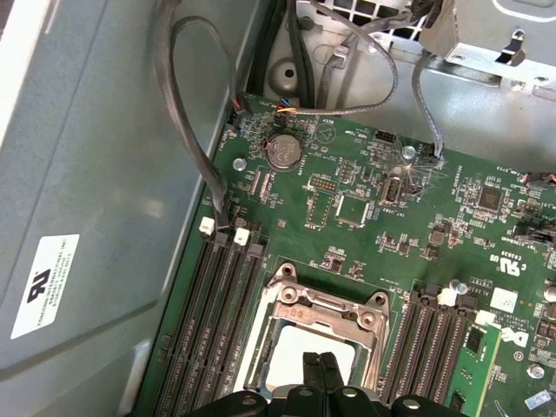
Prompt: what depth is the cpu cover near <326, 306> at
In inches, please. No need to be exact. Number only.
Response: 8

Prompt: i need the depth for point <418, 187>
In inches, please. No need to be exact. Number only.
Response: 8

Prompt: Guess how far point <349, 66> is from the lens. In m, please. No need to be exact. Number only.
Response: 0.23

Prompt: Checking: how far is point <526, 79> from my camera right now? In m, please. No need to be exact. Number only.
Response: 0.13

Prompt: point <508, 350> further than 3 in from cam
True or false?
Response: True

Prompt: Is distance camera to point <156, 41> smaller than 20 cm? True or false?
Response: True

